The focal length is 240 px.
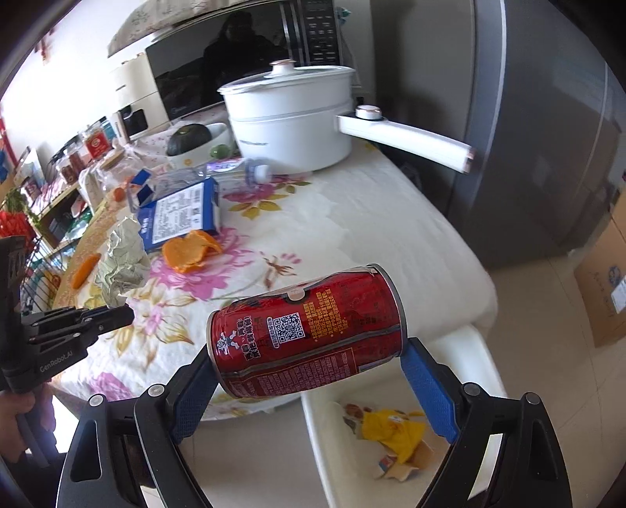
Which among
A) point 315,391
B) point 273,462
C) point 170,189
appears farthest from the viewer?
point 273,462

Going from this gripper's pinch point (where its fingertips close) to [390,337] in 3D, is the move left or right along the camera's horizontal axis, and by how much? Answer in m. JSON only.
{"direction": "right", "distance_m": 0.032}

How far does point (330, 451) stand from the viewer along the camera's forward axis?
0.662ft

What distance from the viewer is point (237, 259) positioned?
28.8 cm

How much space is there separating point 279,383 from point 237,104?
37.7cm

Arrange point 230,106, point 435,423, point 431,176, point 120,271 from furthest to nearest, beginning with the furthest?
point 431,176
point 230,106
point 120,271
point 435,423

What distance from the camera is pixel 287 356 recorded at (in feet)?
0.308

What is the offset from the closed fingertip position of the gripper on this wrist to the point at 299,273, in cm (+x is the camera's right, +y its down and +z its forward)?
(-1.7, -3.8, 13.5)

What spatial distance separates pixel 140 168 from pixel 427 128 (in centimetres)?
78.5

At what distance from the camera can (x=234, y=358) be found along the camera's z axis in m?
0.092

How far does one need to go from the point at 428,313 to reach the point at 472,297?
0.196ft

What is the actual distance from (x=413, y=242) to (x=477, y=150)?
0.750ft

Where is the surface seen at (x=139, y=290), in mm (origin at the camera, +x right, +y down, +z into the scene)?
(-252, 23, 281)

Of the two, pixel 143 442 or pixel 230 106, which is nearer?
pixel 143 442

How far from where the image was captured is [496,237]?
42.8cm

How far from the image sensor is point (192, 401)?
2.93 inches

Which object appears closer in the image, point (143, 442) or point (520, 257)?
point (143, 442)

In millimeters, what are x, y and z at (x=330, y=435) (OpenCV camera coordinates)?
(17, 172, 218)

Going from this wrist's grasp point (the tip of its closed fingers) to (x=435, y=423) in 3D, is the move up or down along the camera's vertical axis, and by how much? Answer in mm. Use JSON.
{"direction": "down", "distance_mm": 19}

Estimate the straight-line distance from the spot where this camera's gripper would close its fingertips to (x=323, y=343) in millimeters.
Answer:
35

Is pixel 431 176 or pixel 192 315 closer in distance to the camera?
pixel 192 315

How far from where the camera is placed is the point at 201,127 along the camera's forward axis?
395 mm

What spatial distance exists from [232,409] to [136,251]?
0.815 ft

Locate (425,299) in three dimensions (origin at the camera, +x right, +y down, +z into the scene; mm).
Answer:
(112, 25, 226)

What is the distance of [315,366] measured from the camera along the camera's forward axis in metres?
0.096

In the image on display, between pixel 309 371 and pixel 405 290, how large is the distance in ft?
0.558

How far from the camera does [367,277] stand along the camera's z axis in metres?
0.107
